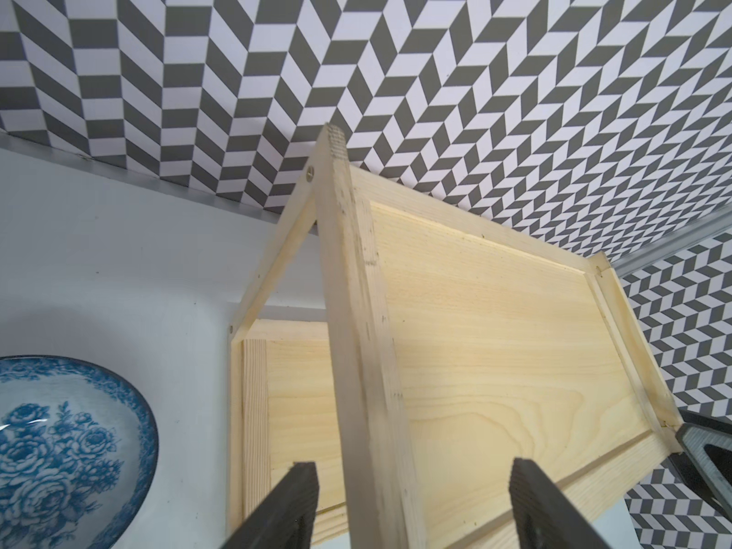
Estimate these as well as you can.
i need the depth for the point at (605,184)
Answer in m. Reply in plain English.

The range from the camera to the point at (605,184) is 0.436 m.

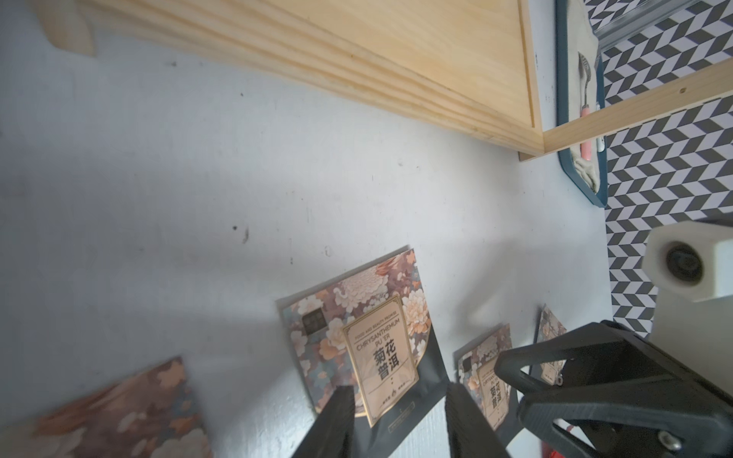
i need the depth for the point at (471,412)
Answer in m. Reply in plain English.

The range from the camera to the point at (471,412) is 0.075 m.

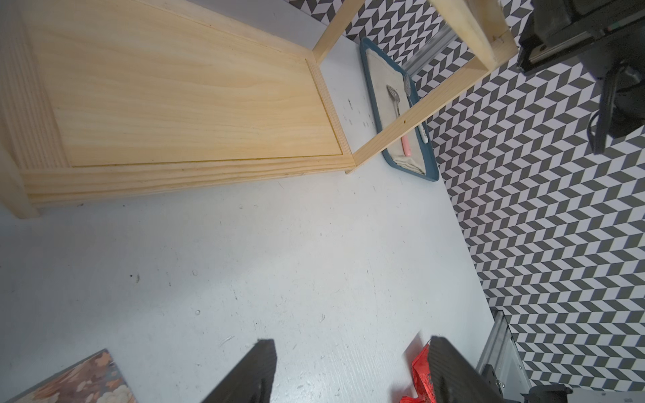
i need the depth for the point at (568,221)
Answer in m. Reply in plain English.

The range from the camera to the point at (568,221) is 0.522 m.

